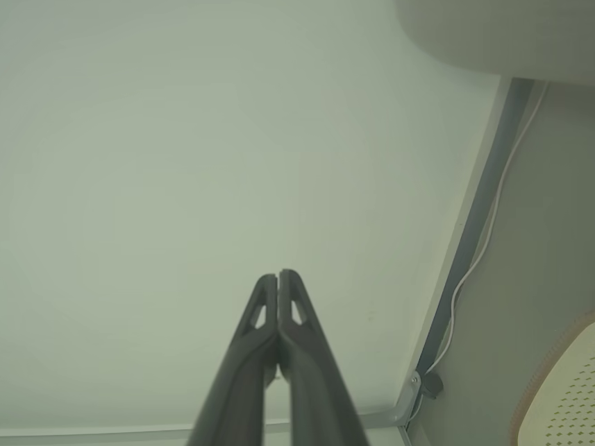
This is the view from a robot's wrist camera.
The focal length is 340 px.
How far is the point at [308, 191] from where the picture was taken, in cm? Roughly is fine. around 69 centimetres
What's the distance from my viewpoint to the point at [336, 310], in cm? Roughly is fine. around 83 centimetres
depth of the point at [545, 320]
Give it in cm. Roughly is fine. around 60 centimetres
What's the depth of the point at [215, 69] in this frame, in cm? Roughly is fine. around 57 centimetres
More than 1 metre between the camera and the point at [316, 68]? no
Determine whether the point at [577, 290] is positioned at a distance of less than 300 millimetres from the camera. no
